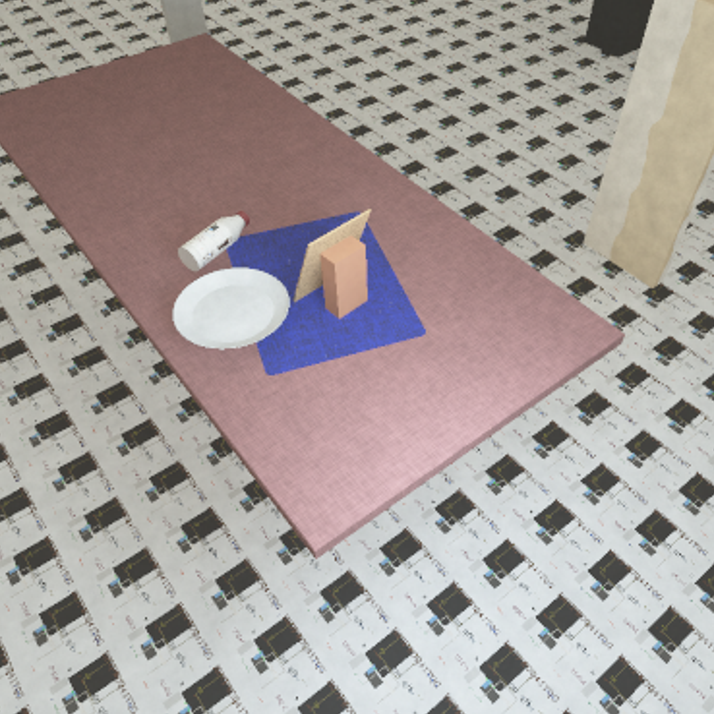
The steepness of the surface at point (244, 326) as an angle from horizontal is 1°.
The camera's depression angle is 48°.
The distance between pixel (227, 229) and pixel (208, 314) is 19.4cm.
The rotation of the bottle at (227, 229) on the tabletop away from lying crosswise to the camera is 54°.
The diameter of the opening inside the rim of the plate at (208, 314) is 20.0cm.
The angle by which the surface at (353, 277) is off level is 90°.
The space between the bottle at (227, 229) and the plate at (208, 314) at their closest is 2.8cm.
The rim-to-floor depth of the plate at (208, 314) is 1.6cm.
